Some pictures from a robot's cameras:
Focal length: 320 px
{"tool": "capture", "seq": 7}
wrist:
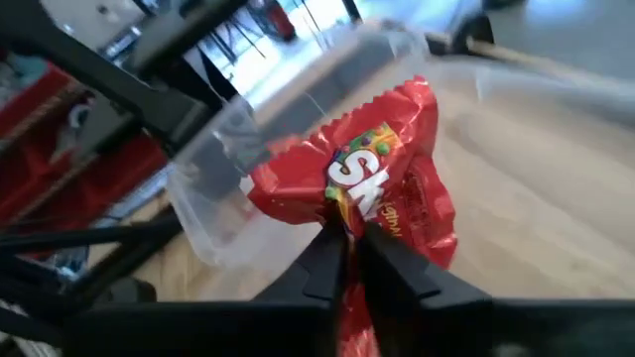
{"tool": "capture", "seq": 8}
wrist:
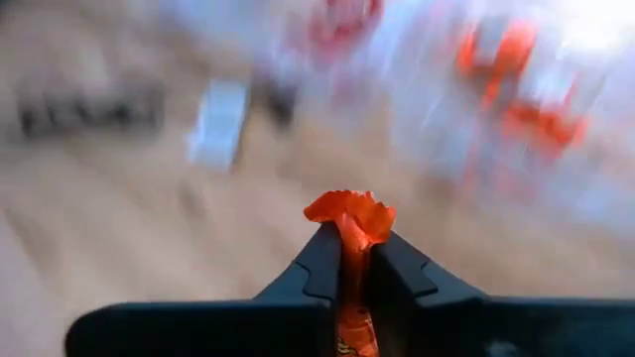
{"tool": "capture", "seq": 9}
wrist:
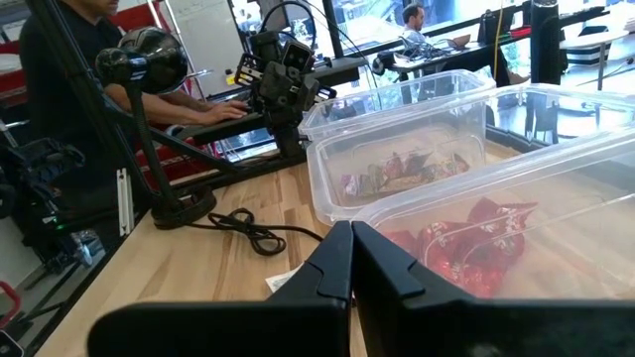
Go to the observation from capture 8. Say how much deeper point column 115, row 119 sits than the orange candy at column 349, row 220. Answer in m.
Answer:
Roughly 0.271 metres.
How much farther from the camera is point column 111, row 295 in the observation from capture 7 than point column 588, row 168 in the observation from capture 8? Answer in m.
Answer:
0.196 metres.
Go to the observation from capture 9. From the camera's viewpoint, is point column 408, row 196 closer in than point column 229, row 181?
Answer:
Yes.
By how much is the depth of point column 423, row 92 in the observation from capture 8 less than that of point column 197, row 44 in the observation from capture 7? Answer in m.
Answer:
0.519 metres.
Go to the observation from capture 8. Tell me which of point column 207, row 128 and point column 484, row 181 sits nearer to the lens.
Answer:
Point column 484, row 181.
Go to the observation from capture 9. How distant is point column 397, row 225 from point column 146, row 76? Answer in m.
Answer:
Roughly 0.578 metres.
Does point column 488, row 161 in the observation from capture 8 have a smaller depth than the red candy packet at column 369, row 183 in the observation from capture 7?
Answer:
No.
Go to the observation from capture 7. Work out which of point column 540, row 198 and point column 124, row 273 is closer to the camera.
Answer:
Point column 540, row 198.
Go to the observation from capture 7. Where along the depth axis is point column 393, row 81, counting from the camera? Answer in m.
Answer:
Roughly 0.493 metres.
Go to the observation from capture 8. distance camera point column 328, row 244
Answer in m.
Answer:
Roughly 0.084 metres.
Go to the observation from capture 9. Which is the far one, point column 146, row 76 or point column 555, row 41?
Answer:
Point column 555, row 41.
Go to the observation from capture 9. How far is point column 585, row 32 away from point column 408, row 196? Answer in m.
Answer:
Roughly 3.257 metres.
